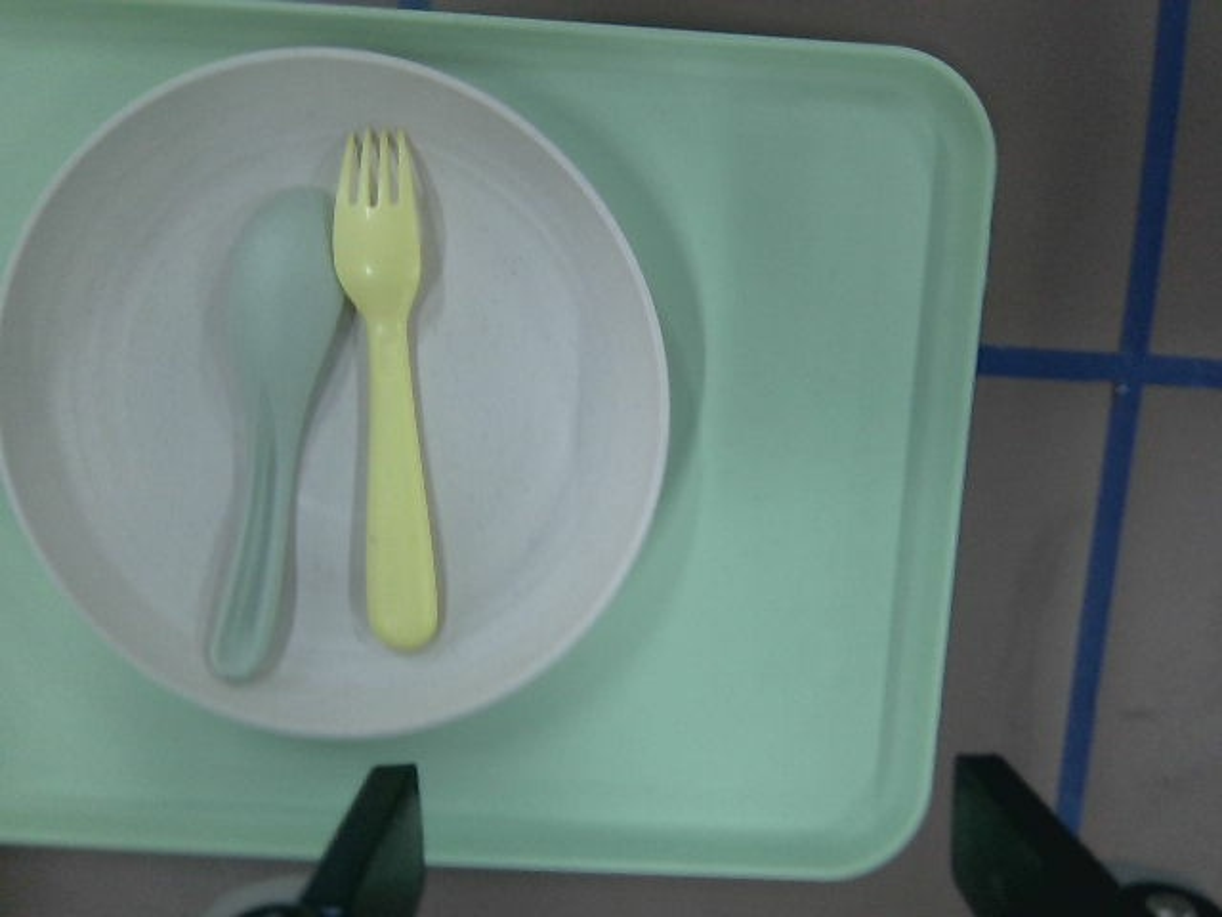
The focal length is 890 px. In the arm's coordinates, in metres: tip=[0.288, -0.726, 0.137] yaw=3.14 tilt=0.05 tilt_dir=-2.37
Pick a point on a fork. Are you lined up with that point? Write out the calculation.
Fork: at (375, 237)
Going straight down, the gripper lands at: (641, 609)
Error right in the image ≈ -0.075 m
Error up in the image ≈ 0.117 m
Image right, in the arm's axes = (cos(yaw), sin(yaw)) = (cos(3.14), sin(3.14)) = (-1.000, 0.002)
Image up, in the arm's axes = (-sin(yaw), cos(yaw)) = (-0.002, -1.000)
Move = error right × image right + error up × image up = -0.075 × (-1.000, 0.002) + 0.117 × (-0.002, -1.000) = (0.075, -0.117) m
New position = tip + move = (0.288, -0.726) + (0.075, -0.117) = (0.363, -0.843) m
Length of the move = √(0.075² + (-0.117)²) = 0.139 m
Lined up (within 0.02 m)? 0.139 ≥ 0.02, so no
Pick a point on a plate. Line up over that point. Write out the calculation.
Plate: at (541, 362)
Going straight down, the gripper lands at: (641, 609)
Error right in the image ≈ -0.029 m
Error up in the image ≈ 0.081 m
Image right, in the arm's axes = (cos(yaw), sin(yaw)) = (cos(3.14), sin(3.14)) = (-1.000, 0.002)
Image up, in the arm's axes = (-sin(yaw), cos(yaw)) = (-0.002, -1.000)
Move = error right × image right + error up × image up = -0.029 × (-1.000, 0.002) + 0.081 × (-0.002, -1.000) = (0.029, -0.081) m
New position = tip + move = (0.288, -0.726) + (0.029, -0.081) = (0.317, -0.807) m
Length of the move = √(0.029² + (-0.081)²) = 0.086 m
Lined up to begin with (within 0.02 m)? 0.086 ≥ 0.02, so no
